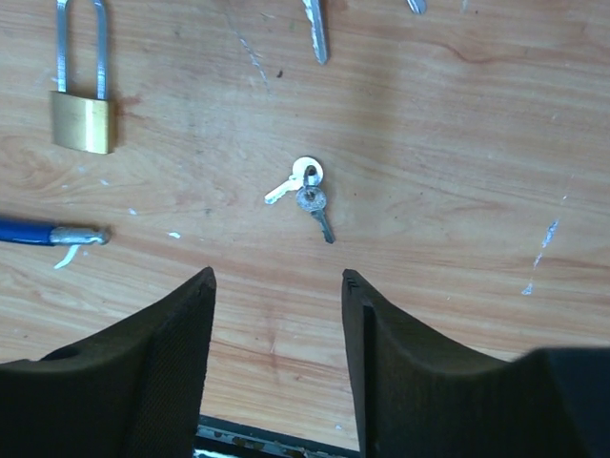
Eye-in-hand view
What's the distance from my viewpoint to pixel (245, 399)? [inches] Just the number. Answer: 10.7
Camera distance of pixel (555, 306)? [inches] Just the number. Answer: 8.4
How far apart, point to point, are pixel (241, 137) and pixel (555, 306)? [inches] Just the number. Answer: 7.1
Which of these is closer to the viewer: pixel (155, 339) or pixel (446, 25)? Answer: pixel (155, 339)
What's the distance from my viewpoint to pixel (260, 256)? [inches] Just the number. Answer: 8.8
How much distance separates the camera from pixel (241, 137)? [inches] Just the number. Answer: 7.8
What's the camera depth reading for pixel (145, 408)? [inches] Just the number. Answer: 3.0
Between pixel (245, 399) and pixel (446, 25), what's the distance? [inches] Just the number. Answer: 9.6
